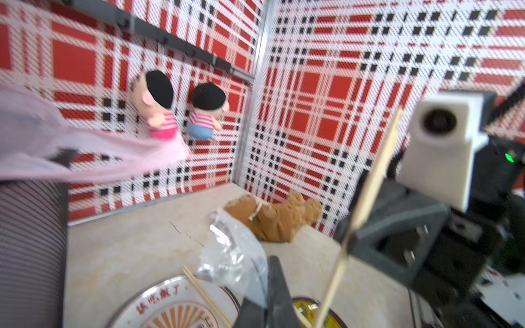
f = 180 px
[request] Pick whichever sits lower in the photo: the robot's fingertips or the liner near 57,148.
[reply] The robot's fingertips are lower in the photo.
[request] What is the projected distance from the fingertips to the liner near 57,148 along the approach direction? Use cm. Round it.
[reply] About 10 cm, forward only.
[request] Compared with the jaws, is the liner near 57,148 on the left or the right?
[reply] The liner near 57,148? left.
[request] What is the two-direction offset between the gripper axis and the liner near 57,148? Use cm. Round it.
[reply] You'd move 20 cm left and 2 cm up.
